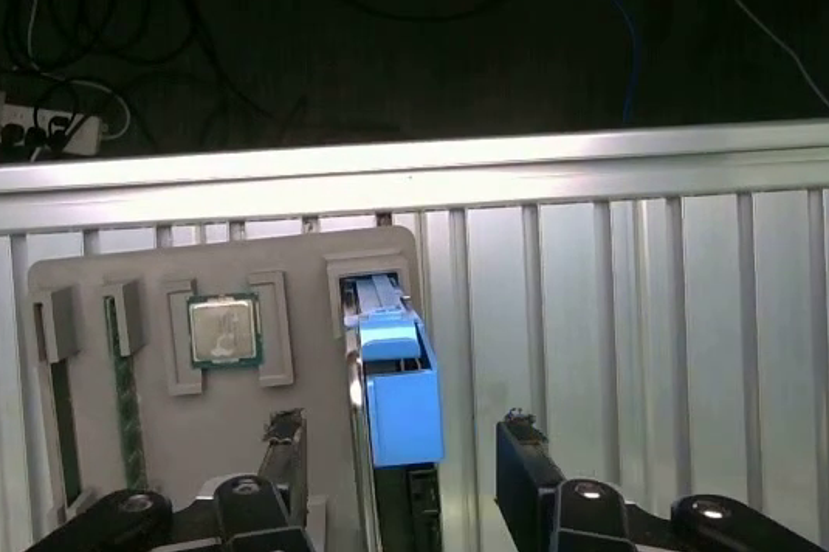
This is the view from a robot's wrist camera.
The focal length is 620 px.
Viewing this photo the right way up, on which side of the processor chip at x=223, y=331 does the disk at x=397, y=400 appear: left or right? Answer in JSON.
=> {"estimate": "right"}
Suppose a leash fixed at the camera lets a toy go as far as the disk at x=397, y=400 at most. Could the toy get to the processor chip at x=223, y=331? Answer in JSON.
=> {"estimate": "no"}
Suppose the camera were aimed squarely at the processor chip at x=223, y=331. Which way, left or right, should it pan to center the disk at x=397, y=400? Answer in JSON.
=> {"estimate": "right"}
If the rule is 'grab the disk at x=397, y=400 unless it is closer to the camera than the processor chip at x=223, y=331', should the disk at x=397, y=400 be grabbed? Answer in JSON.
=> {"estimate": "no"}
